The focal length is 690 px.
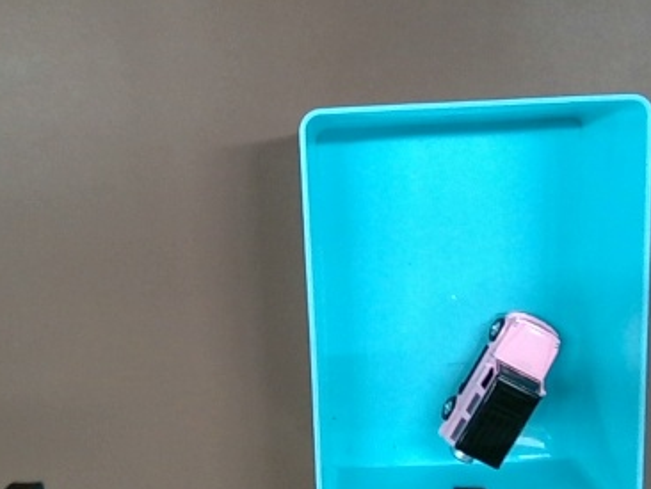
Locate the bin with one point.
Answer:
(319, 320)

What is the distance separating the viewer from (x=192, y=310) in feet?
1.914

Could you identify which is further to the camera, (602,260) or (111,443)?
(111,443)

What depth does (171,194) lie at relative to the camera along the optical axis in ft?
1.868

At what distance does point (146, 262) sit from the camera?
22.72 inches

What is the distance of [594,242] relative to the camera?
0.560m

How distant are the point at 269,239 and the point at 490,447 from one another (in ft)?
0.795

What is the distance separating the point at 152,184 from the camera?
56.8 centimetres

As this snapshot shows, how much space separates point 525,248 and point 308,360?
20.6 centimetres

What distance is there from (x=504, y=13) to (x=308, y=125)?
19.5cm

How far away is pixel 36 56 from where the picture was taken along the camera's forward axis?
0.552m

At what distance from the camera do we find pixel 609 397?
55.1 cm

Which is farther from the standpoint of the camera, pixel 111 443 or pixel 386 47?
pixel 111 443

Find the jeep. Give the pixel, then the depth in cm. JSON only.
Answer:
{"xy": [498, 388], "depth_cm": 53.3}

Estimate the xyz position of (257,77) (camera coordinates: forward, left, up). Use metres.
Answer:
(0.557, 0.056, 0.135)

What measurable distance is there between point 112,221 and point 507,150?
13.08 inches

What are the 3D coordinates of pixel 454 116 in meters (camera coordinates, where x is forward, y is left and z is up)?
(0.531, -0.098, 0.098)

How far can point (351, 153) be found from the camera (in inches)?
22.36
